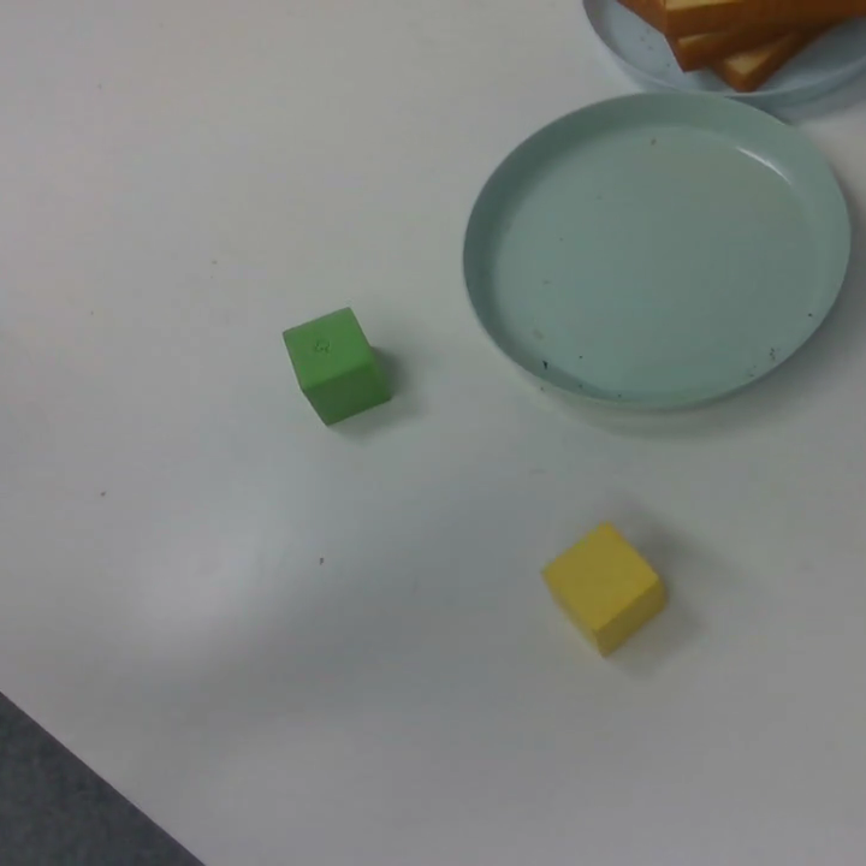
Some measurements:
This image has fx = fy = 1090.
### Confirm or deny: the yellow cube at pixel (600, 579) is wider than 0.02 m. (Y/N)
Y.

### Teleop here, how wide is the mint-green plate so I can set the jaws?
0.187 m.

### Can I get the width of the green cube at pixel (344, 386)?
0.037 m.

